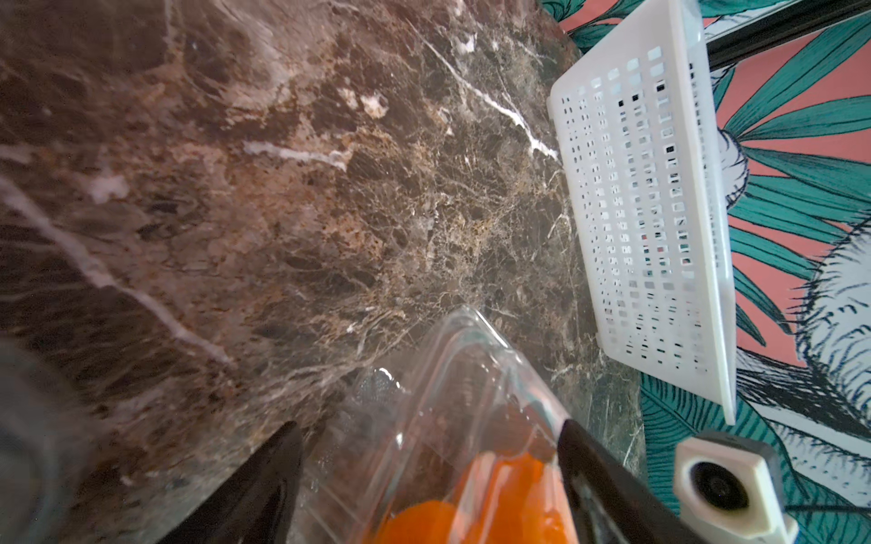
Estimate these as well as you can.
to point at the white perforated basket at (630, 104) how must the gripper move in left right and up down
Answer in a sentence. Move the gripper 0.155 meters right and 0.084 meters up.
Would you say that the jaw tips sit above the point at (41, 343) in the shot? No.
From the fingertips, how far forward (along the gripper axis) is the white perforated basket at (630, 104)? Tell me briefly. 0.196 meters.
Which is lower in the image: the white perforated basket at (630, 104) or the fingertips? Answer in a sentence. In the image, the fingertips appear lower than the white perforated basket at (630, 104).
